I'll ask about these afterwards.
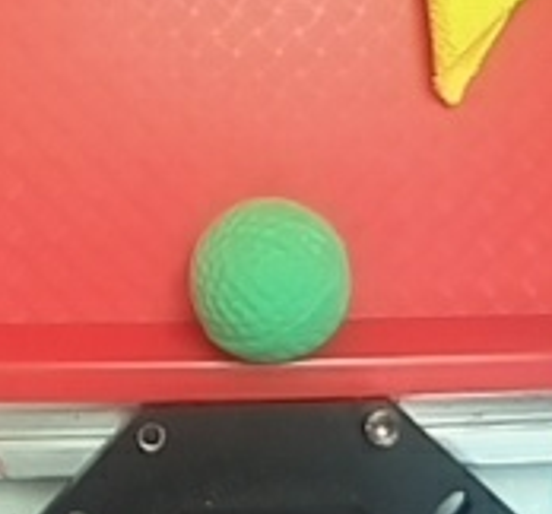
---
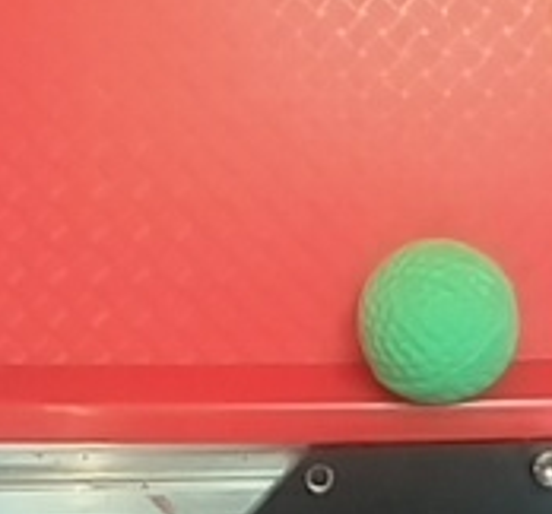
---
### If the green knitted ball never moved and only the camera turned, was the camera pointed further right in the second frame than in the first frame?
No

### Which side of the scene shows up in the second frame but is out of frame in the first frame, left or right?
Left

